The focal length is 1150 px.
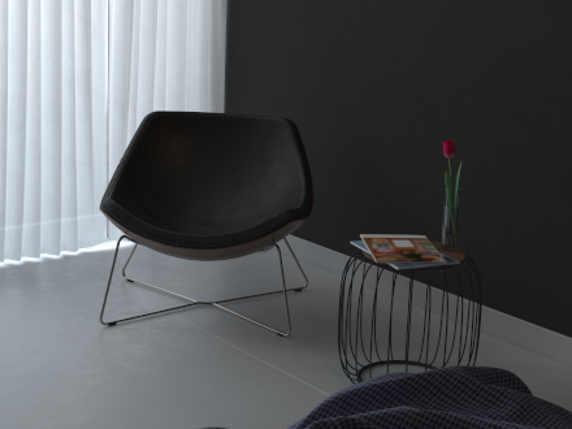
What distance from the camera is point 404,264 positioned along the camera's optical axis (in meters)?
3.49

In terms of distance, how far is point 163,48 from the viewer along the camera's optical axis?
16.6 feet

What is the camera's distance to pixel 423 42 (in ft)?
14.1

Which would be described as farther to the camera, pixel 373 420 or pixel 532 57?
pixel 532 57

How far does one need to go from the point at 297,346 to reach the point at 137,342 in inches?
21.9

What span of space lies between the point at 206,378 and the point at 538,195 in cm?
130

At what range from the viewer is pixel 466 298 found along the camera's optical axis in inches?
169

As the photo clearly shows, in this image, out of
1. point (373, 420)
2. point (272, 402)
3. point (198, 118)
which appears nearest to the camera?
point (373, 420)

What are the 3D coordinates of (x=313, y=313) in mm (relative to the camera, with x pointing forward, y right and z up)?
(4366, 105, -376)

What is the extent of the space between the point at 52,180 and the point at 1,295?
2.10ft

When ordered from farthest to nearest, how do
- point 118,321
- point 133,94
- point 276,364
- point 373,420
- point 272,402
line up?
point 133,94, point 118,321, point 276,364, point 272,402, point 373,420

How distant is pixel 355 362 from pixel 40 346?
1104 millimetres

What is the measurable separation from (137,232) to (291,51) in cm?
131

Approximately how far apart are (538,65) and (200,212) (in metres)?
1.41

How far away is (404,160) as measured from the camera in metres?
4.45

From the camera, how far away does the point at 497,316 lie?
417cm

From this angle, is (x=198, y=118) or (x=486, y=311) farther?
(x=198, y=118)

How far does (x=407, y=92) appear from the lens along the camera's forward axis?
439 cm

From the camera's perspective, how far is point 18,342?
3.95 meters

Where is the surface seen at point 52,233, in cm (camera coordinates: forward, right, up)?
(491, -100, -8)

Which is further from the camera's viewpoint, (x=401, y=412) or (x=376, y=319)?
(x=376, y=319)

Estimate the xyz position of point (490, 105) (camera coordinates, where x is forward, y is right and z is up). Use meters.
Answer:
(4.08, 0.73, 0.39)

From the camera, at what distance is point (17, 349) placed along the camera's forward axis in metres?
3.89
